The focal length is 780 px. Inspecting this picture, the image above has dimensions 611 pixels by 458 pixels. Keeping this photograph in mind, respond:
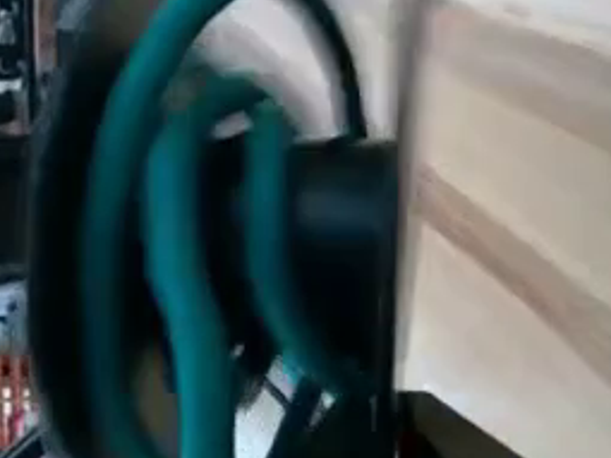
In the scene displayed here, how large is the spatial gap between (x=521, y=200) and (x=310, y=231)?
0.095 m

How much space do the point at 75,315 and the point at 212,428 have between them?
21 mm

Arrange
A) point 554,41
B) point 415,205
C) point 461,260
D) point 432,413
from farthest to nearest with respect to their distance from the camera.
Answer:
point 415,205 > point 461,260 > point 554,41 > point 432,413

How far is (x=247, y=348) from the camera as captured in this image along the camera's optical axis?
0.099m

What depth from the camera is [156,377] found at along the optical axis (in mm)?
99

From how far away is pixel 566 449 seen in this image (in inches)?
6.40

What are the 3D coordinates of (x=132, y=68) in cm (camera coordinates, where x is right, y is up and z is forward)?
(-2.0, 1.9, 9.4)

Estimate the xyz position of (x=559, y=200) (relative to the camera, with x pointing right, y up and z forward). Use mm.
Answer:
(55, 6, 166)

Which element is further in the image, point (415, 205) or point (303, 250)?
point (415, 205)

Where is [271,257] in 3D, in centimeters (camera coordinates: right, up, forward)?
(-0.4, -0.4, 9.6)

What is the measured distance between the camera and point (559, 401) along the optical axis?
0.165 metres

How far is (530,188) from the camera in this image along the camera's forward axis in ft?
0.575

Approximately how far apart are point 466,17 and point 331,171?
118 mm

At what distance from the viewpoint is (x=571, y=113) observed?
0.163 m

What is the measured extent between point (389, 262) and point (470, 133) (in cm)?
11.1

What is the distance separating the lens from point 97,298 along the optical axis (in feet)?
0.299

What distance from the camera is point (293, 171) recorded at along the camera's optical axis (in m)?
0.100

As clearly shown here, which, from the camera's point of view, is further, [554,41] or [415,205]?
[415,205]

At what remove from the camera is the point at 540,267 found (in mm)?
172

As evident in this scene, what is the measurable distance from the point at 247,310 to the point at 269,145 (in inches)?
0.83

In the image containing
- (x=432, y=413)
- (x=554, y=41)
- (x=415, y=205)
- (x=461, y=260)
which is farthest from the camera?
(x=415, y=205)

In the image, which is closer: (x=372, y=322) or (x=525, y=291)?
(x=372, y=322)
